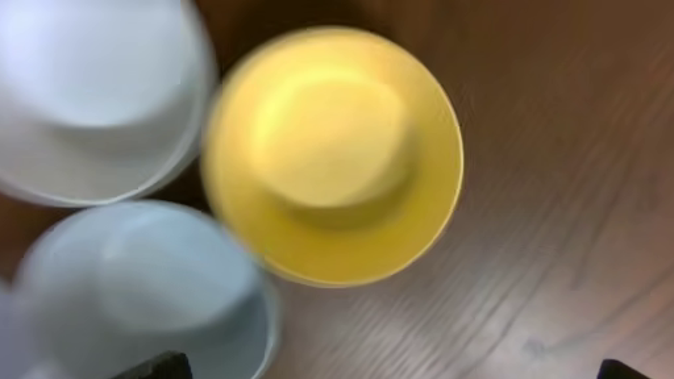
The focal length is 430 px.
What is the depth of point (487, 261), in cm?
26.2
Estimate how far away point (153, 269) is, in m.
0.24
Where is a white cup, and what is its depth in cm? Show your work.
Pixel: (141, 284)
Opposite edges: (20, 267), (278, 331)
Size in the image = √((278 − 20)² + (331 − 267)²) = 266 px
Real size ≈ 14.6 cm
Distance from the camera = focal length × real size ÷ size in the image = 430 × 14.6 ÷ 266 = 23.6 cm
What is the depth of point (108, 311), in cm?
24.7
